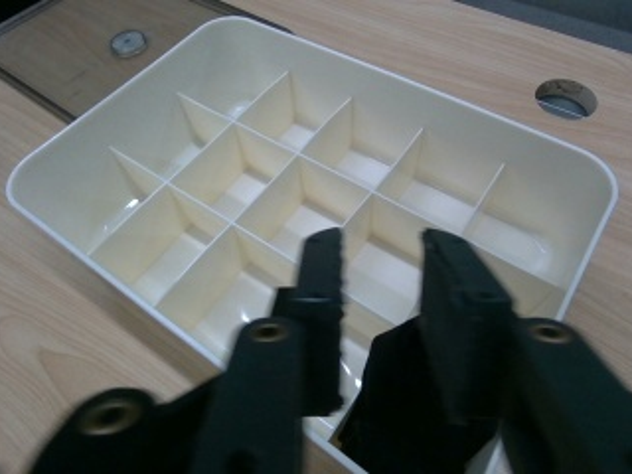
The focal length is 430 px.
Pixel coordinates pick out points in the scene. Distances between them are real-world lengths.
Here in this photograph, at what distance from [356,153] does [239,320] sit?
15.3cm

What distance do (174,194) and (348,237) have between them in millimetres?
118

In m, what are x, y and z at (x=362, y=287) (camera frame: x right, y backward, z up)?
(0.030, -0.273, -0.032)

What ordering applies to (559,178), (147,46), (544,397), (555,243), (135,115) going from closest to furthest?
1. (544,397)
2. (559,178)
3. (555,243)
4. (135,115)
5. (147,46)

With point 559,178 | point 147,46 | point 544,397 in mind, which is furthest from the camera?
point 147,46

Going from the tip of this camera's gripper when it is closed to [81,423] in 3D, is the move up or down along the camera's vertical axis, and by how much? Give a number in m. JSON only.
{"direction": "down", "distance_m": 0.019}

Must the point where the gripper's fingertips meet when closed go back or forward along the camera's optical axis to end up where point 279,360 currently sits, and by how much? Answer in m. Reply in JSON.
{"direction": "back", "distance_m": 0.044}

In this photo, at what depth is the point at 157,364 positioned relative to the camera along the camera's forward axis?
0.876 ft

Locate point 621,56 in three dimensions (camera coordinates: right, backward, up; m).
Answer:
(0.274, -0.365, 0.163)

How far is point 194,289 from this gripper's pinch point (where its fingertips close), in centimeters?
16.8

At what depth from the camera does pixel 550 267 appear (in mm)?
261

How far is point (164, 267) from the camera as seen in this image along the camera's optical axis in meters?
0.299

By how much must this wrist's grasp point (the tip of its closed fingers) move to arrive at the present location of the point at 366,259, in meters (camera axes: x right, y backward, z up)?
(0.017, -0.171, -0.009)

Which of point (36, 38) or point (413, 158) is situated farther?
point (36, 38)

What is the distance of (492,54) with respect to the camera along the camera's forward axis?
1.260 ft

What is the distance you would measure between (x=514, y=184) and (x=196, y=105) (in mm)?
227

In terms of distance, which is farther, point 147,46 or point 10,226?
point 147,46

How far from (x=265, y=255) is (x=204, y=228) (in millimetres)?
66

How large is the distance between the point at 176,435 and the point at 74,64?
47.3 centimetres

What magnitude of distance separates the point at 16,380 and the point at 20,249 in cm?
9.9

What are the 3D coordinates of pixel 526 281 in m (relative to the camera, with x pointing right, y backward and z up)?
(0.111, -0.219, -0.023)

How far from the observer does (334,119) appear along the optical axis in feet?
0.968

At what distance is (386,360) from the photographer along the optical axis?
18.4 centimetres

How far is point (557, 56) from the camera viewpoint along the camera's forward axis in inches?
14.71

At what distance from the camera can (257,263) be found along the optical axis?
284 mm

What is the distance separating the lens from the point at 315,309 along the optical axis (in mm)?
82

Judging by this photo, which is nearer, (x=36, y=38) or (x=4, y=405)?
(x=4, y=405)
